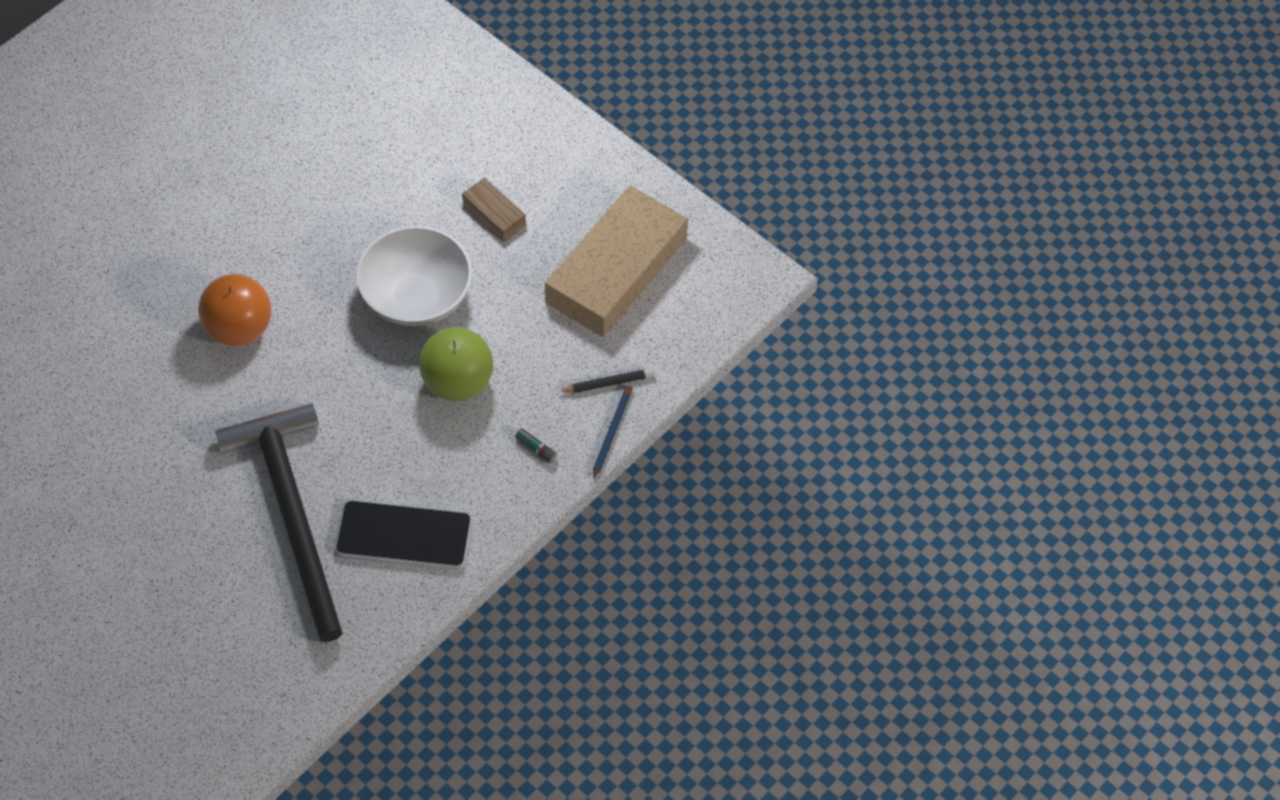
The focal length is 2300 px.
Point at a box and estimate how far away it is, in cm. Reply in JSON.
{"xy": [616, 260], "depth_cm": 260.0}
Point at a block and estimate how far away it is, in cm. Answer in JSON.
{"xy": [494, 209], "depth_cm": 265.5}
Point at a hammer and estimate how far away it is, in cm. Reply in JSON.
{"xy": [290, 502], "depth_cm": 245.2}
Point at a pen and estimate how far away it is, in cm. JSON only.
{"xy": [612, 430], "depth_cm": 252.4}
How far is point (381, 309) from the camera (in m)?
2.591
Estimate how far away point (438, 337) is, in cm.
251.0
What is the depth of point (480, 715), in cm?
307.0
